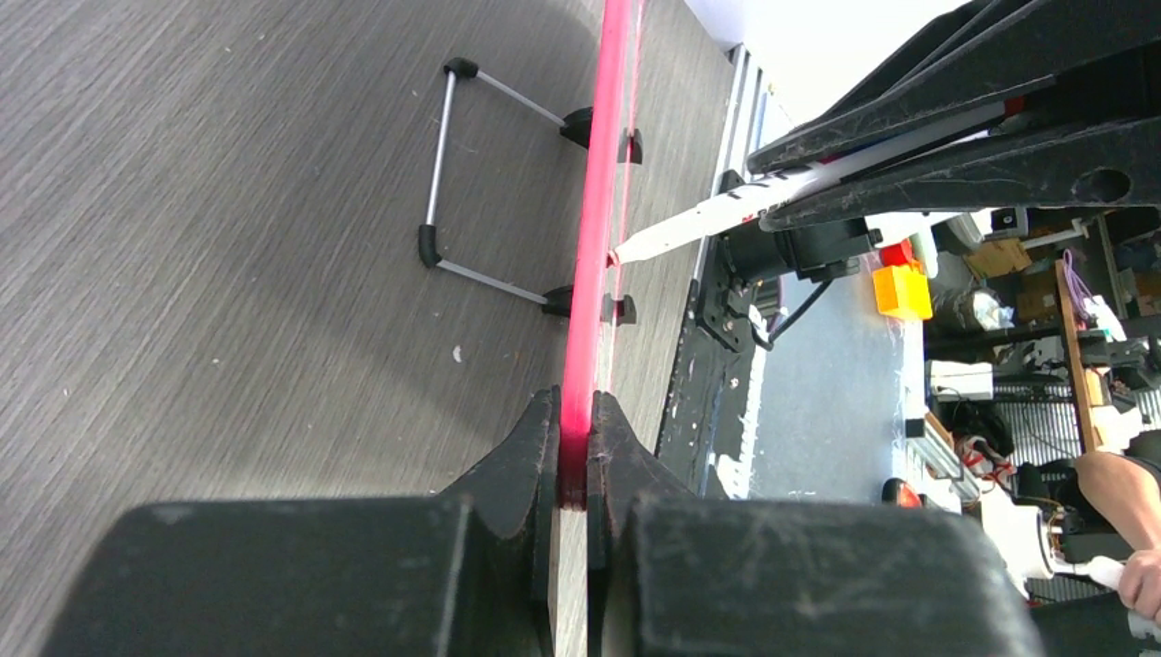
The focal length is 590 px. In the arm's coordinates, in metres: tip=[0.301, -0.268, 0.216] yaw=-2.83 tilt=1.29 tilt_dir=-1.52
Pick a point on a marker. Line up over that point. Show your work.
Marker: pixel (740, 205)
Where the gripper would land: (305, 463)
Error right in the picture ~ 0.034 m
Error up in the picture ~ 0.056 m
Picture right, in the arm's axes = (cos(yaw), sin(yaw)) = (cos(-2.83), sin(-2.83)) = (-0.952, -0.307)
Picture up, in the arm's axes = (-sin(yaw), cos(yaw)) = (0.307, -0.952)
Move = error right * picture right + error up * picture up = 0.034 * (-0.952, -0.307) + 0.056 * (0.307, -0.952) = (-0.015, -0.064) m
New position = tip + move = (0.301, -0.268) + (-0.015, -0.064) = (0.286, -0.332) m
Length of the move = sqrt((-0.015)**2 + (-0.064)**2) = 0.066 m
Lined up already (within 0.02 m)? 0.066 >= 0.02, so no
